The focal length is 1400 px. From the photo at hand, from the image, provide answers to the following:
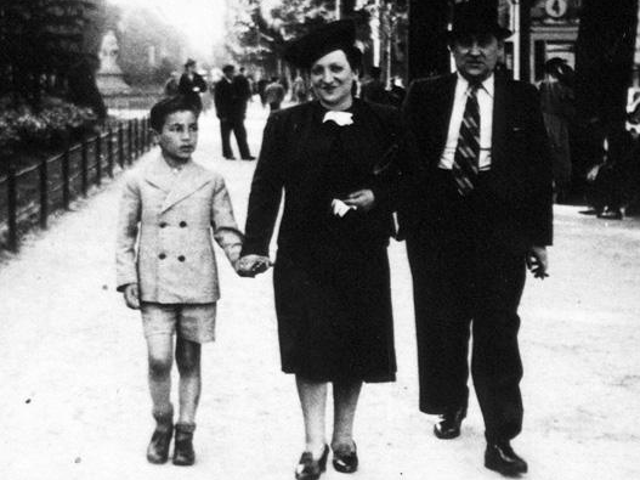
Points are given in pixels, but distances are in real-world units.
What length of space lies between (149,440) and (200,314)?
0.78 m

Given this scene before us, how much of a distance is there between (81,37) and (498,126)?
17168mm

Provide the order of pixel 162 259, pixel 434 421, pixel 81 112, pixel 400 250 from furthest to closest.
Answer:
pixel 81 112, pixel 400 250, pixel 434 421, pixel 162 259

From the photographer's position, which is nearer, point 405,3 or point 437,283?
point 437,283

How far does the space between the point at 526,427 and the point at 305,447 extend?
46.9 inches

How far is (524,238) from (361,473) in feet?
3.73

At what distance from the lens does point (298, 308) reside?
546 centimetres

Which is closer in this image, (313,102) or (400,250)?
(313,102)

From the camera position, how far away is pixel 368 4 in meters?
44.5

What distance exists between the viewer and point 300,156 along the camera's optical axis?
5.41 m

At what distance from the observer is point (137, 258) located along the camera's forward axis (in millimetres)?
5523

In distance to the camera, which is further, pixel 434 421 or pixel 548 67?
pixel 548 67

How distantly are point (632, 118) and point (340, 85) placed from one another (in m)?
13.3

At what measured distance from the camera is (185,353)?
562 centimetres

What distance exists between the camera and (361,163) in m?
5.40

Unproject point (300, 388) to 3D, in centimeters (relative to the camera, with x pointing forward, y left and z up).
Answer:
(552, 8, -58)

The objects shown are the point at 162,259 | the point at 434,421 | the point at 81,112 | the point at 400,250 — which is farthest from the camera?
the point at 81,112

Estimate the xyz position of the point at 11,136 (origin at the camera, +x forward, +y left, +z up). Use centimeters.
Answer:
(2398, 527, 176)

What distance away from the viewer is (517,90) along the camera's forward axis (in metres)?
5.64

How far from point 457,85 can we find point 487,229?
2.01 feet

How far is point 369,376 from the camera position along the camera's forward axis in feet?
18.0

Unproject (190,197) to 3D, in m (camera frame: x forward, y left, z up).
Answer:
(5.47, 0.51, 0.17)

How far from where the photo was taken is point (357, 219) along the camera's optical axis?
5.39 meters
